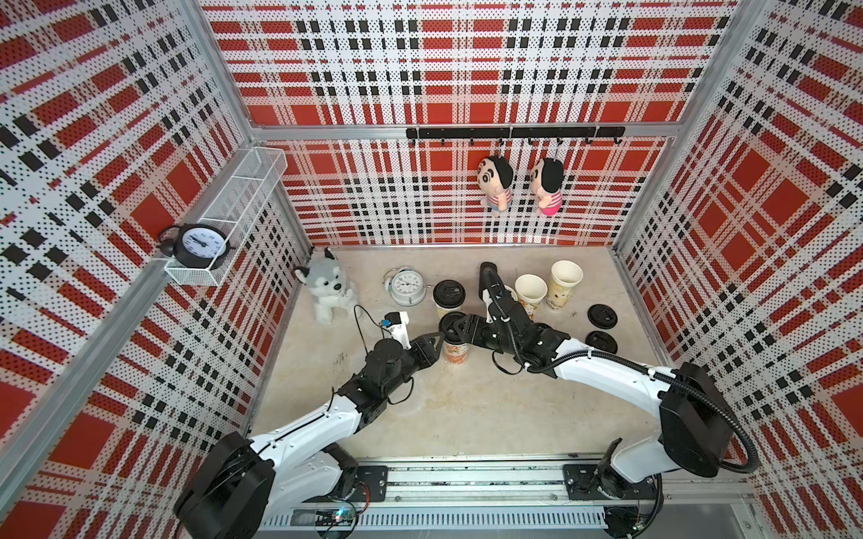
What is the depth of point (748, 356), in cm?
74.6
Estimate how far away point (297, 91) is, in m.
0.849
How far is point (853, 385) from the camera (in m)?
0.550
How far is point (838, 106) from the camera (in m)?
0.566
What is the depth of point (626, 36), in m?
0.763
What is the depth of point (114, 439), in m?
0.554
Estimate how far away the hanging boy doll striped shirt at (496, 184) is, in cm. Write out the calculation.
Real size: about 16.7 cm
Edges: (496, 155), (496, 214)
Size in the image = 214 - 155 = 59 px
Focal length: about 330 px
Distance from the camera = focal length * real size / size in the image = 330 * 16.7 / 59 = 93.4 cm
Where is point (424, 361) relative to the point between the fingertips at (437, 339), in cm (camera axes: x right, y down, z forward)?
-2.2, 3.0, -10.3
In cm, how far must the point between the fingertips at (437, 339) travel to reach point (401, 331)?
12.3
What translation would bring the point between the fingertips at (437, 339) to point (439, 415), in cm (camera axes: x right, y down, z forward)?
0.5, 20.4, 2.9
